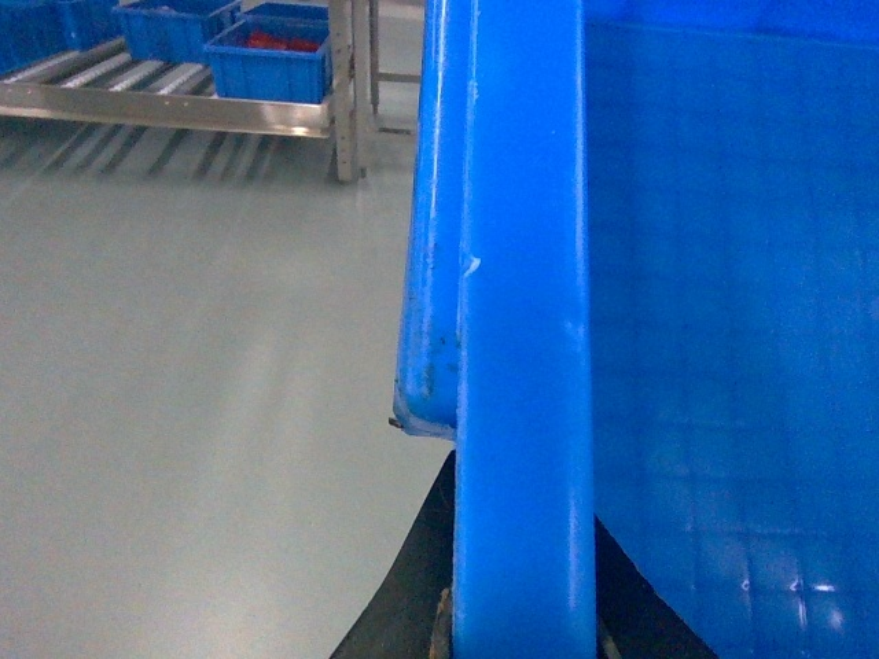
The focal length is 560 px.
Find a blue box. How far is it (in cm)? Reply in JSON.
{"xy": [268, 66], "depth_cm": 166.1}
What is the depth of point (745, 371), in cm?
23.8
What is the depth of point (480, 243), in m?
0.07
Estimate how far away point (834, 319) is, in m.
0.25
